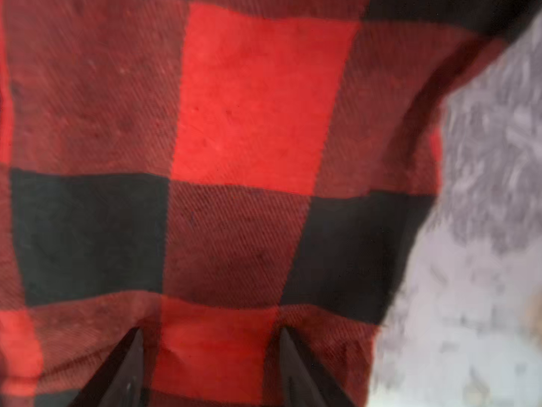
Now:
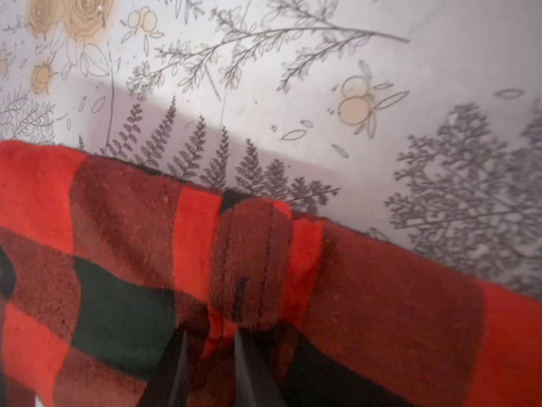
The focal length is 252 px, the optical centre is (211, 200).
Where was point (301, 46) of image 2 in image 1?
out of view
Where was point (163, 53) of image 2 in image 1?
out of view
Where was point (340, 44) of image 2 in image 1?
out of view
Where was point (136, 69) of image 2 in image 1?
out of view
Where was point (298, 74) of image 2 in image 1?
out of view
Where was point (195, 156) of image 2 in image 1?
out of view
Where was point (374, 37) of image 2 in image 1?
out of view
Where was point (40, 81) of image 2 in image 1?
out of view
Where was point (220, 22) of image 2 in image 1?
out of view
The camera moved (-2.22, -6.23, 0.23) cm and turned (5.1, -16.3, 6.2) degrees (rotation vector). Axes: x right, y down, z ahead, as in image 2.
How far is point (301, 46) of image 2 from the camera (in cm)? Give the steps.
Match in image 1: out of view, so can't triangulate
Depth ≈ 10.0 cm
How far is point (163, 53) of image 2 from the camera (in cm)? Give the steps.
Match in image 1: out of view, so can't triangulate
Depth ≈ 12.5 cm
